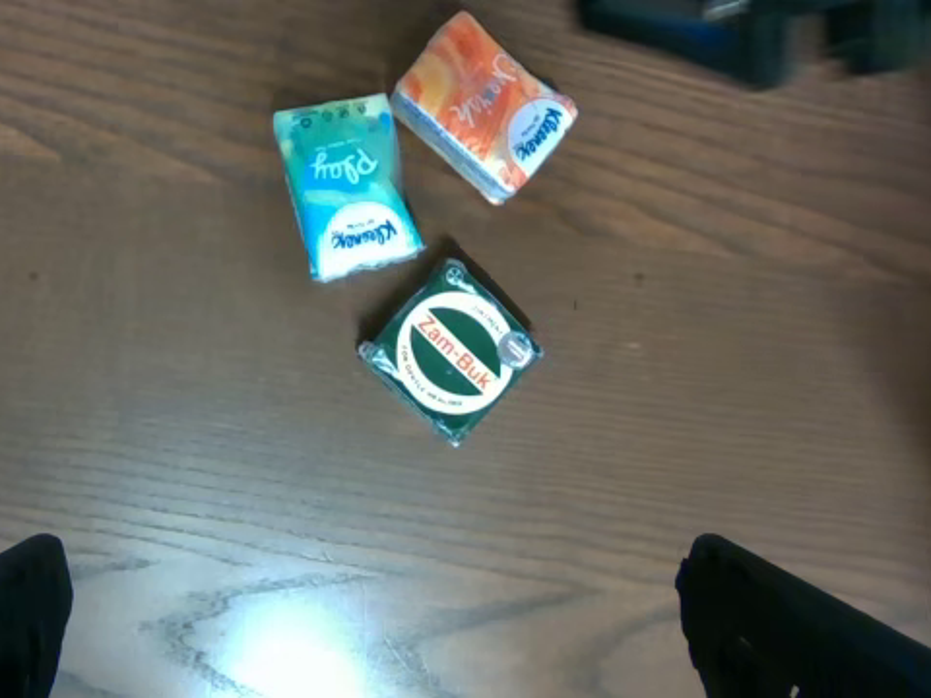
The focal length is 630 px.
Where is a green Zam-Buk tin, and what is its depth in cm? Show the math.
Pixel: (450, 355)
Edges: (405, 399), (499, 303)
Size in pixels = √((499 − 405)² + (399 − 303)²) = 134 px
Physical size ≈ 6.2 cm
Depth = focal length × physical size ÷ size in pixels = 630 × 6.2 ÷ 134 = 29.1 cm
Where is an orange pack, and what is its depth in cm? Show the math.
Pixel: (493, 119)
Edges: (419, 57), (542, 160)
Size in pixels = √((542 − 419)² + (160 − 57)²) = 160 px
Physical size ≈ 7.3 cm
Depth = focal length × physical size ÷ size in pixels = 630 × 7.3 ÷ 160 = 28.7 cm
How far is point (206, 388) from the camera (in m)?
0.300
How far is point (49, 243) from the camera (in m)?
0.291
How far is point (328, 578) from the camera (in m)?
0.308
